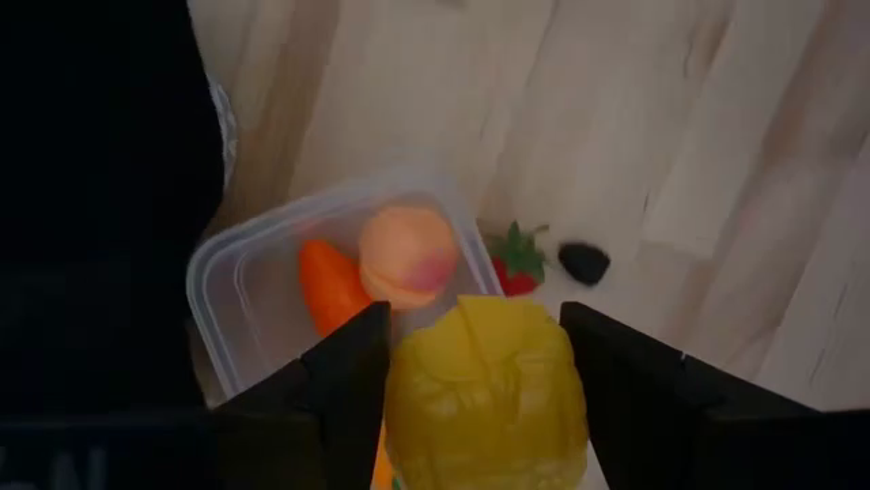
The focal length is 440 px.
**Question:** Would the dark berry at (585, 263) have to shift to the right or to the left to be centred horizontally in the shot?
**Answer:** Left.

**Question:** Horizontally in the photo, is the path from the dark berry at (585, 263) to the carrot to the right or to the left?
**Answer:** Left.

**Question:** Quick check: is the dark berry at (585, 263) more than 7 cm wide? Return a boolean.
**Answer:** False

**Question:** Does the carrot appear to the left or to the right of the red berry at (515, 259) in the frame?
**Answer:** Left.

